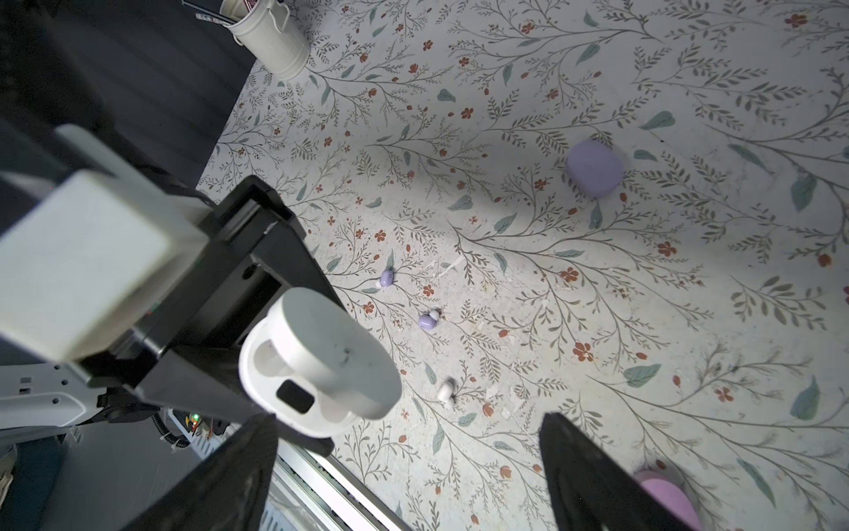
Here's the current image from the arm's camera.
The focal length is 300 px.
What would you say the width of the lavender case near (594, 167) is, in metres?
Answer:
~0.061 metres
How far is the lavender case near (594, 167) from where the picture was taken, in metres?
Answer:
~0.313 metres
Range to the white earbud near (445, 390), in metres?
Answer:
~0.336 metres
